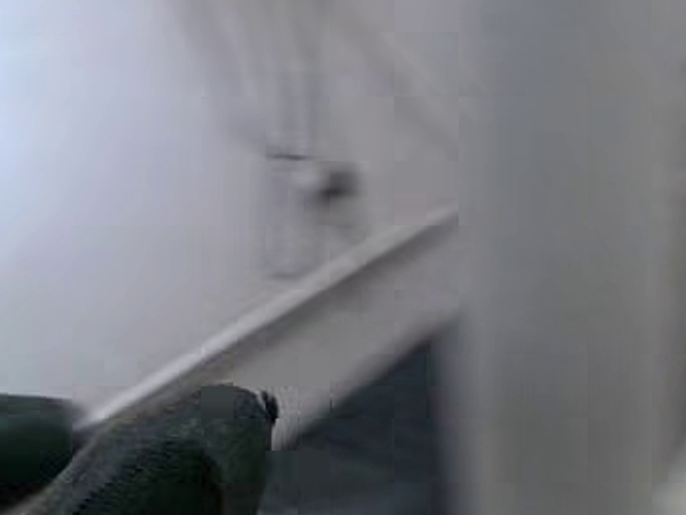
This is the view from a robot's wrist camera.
The scene depth at the spot at pixel (188, 443) is 8.0 centimetres.
The distance between the lens and the spot at pixel (167, 439) is 8.0 centimetres.
Measured from the camera, the spot at pixel (202, 459) is 8.0 centimetres away.
As the crow flies, the spot at pixel (188, 443) to the spot at pixel (192, 485) is 0.4 centimetres.
The spot at pixel (202, 459) lies at a distance from the spot at pixel (115, 449) of about 0.8 centimetres.
From where the picture was taken, the spot at pixel (115, 449) is about 7.8 centimetres away.
From where the picture was taken, the spot at pixel (188, 475) is about 7.8 centimetres away.
In camera coordinates, the spot at pixel (192, 485) has a depth of 7.8 centimetres.
